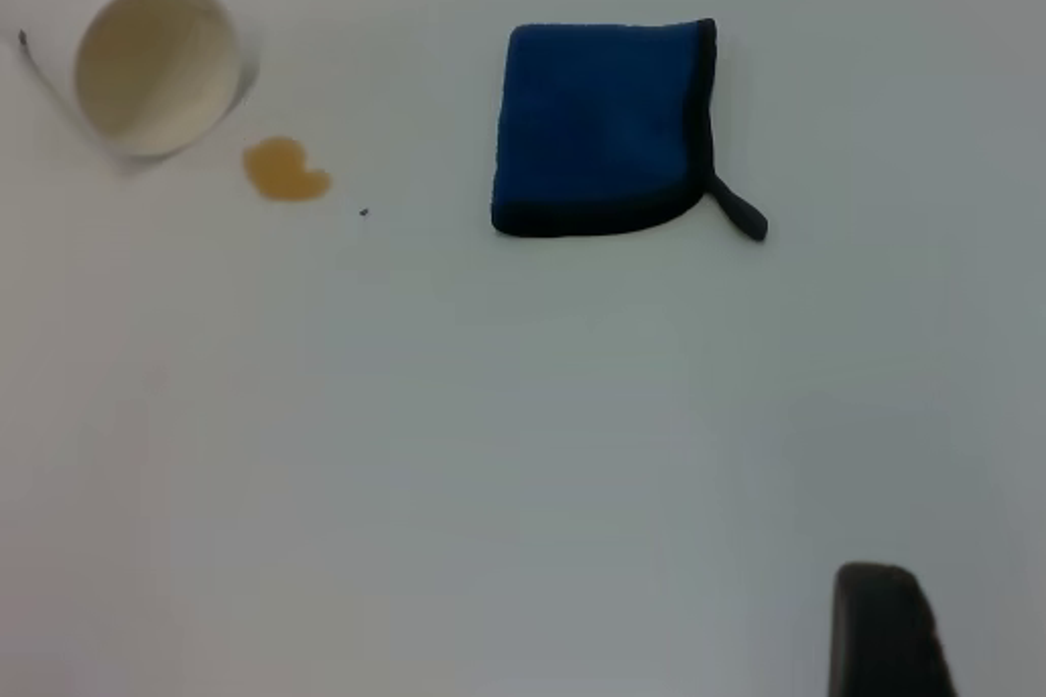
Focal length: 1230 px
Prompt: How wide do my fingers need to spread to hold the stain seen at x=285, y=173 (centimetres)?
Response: 3.1 cm

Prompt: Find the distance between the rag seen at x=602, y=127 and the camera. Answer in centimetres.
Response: 60.2 cm

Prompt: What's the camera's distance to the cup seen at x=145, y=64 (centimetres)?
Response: 62.3 cm

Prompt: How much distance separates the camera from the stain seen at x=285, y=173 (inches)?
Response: 24.3 in

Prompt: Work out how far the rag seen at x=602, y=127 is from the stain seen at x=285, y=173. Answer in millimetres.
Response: 160 mm

